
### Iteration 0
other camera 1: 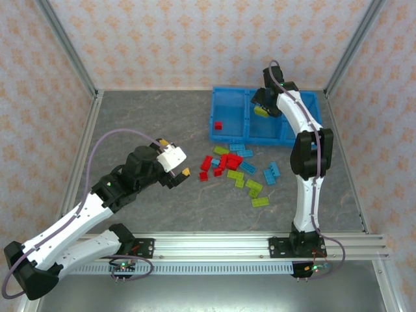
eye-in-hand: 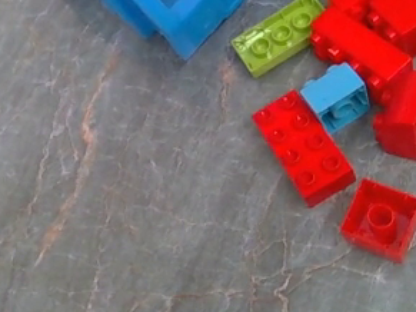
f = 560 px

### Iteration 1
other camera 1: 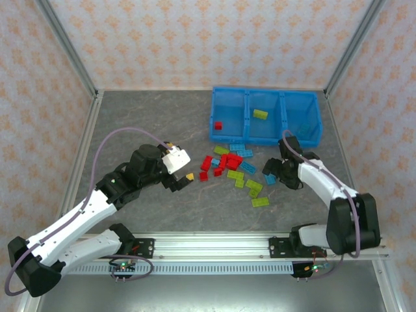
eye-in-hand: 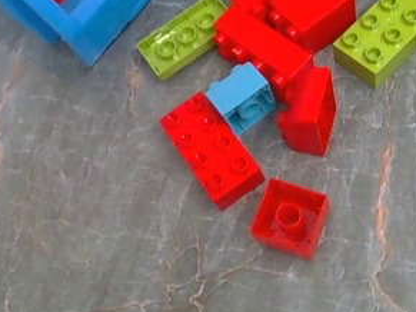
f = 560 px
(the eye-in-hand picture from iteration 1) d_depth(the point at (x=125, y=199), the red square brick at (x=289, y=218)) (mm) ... 45
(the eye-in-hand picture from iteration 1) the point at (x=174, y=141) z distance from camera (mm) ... 331
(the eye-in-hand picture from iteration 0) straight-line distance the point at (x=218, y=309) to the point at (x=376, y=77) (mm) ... 159
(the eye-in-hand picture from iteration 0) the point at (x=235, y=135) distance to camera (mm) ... 371
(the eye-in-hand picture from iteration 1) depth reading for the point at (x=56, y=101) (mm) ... 388
